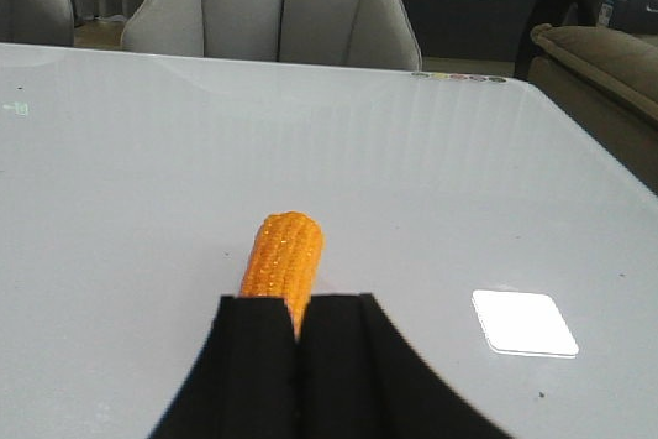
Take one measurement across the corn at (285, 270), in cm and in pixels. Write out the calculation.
Real size ≈ 4.5 cm
Opposite edges: (248, 259), (315, 279)
Size in pixels = √((315 − 248)² + (279 − 259)²) = 70 px
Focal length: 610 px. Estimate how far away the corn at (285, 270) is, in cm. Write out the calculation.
Distance = focal length × real size / size in pixels = 610 × 4.5 / 70 = 39.2 cm
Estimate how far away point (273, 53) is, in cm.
103.8
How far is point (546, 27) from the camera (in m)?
1.629
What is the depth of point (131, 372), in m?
0.338
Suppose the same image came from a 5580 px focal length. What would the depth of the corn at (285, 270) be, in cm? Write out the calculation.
Distance = focal length × real size / size in pixels = 5580 × 4.5 / 70 = 358.7 cm
